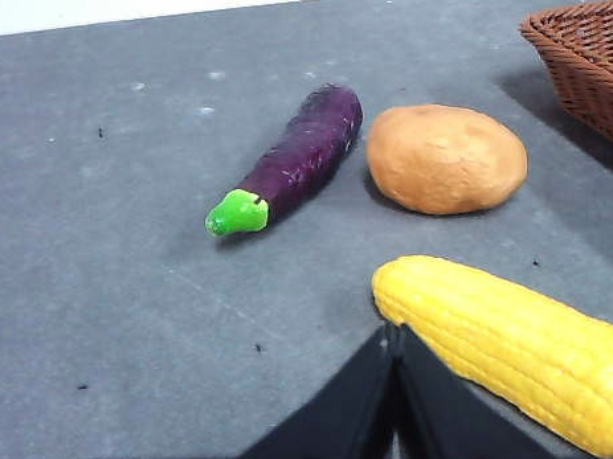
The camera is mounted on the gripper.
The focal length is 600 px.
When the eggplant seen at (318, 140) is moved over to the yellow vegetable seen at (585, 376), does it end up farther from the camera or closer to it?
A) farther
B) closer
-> B) closer
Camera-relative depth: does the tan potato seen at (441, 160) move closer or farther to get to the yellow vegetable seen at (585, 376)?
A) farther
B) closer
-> B) closer
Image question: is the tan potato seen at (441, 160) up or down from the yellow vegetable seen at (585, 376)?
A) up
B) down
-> A) up
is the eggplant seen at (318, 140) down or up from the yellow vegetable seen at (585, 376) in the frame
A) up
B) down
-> A) up
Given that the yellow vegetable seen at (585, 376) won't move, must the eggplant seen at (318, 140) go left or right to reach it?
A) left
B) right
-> B) right
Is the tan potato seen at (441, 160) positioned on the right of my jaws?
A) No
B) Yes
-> B) Yes
